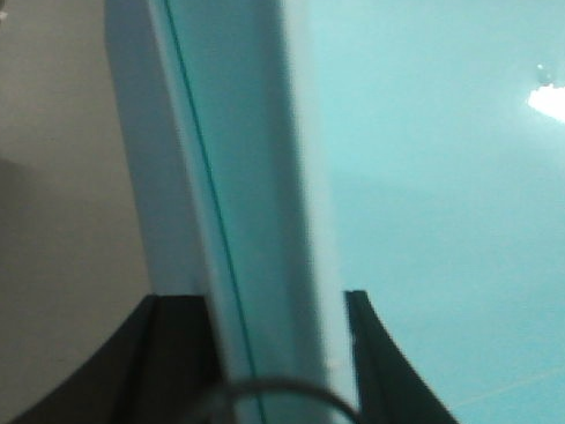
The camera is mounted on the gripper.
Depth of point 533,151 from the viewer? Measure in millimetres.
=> 220 millimetres.
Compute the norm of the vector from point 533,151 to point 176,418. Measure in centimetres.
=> 18.5 centimetres.
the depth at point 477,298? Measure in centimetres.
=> 21.8 centimetres.
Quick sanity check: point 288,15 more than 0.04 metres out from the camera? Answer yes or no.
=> Yes.
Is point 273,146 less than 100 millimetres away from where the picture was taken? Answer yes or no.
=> Yes.
